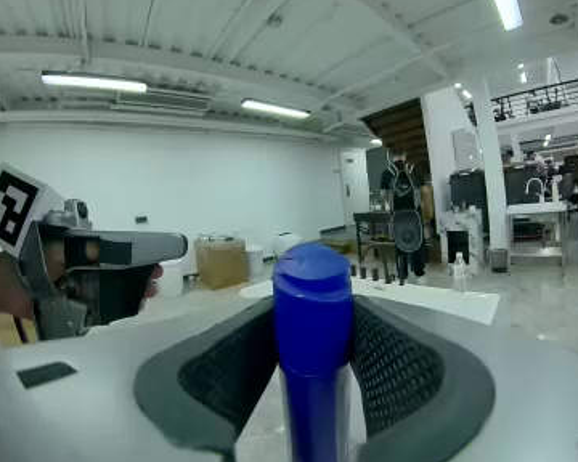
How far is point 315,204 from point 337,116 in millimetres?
2039

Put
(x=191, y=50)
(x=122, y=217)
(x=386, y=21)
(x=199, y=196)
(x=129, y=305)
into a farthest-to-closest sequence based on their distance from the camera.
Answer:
1. (x=199, y=196)
2. (x=122, y=217)
3. (x=191, y=50)
4. (x=386, y=21)
5. (x=129, y=305)

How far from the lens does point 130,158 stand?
3344 mm

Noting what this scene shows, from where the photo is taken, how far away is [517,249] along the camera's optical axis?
2327 mm

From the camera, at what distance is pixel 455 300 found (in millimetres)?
1132

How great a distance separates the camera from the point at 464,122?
425.6cm

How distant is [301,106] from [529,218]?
3.92 metres

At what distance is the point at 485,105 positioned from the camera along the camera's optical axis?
2264 millimetres

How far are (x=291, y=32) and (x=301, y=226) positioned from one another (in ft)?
12.61

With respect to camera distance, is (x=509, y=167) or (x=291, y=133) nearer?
(x=509, y=167)

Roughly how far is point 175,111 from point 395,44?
10.385ft

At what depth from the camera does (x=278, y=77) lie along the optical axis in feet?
9.42

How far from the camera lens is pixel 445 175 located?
343.8 centimetres

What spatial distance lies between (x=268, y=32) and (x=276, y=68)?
0.72 m

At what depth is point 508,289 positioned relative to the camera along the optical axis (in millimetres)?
1977

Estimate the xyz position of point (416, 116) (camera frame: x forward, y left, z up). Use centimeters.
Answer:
(376.5, -237.3, 208.2)

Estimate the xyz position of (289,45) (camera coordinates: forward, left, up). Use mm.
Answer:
(2190, 38, 2032)

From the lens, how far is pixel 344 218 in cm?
607.1

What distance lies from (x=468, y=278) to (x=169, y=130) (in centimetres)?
483.2

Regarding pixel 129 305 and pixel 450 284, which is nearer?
pixel 129 305

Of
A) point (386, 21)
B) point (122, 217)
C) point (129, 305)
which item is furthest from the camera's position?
point (122, 217)

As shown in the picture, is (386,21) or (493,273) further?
(493,273)

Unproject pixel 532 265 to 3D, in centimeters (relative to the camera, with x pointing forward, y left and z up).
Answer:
(223.8, -302.1, -60.3)
